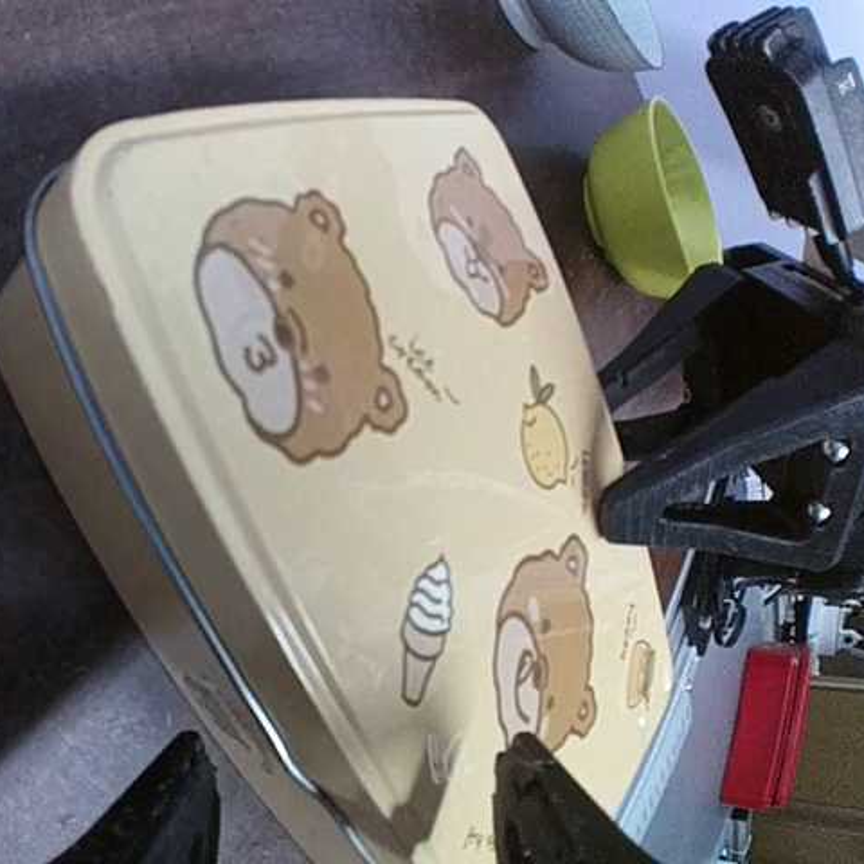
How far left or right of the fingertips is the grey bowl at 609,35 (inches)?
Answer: 4.5 to the right
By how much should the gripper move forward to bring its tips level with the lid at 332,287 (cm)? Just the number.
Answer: 2.9
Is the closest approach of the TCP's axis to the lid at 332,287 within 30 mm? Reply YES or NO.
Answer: NO
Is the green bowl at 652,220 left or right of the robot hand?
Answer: right
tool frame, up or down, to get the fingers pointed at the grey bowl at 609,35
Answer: up
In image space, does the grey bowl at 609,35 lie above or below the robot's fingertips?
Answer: above
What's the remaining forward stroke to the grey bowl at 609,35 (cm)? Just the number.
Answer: 20.8
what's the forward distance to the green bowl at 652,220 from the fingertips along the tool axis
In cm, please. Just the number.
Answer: 20.0
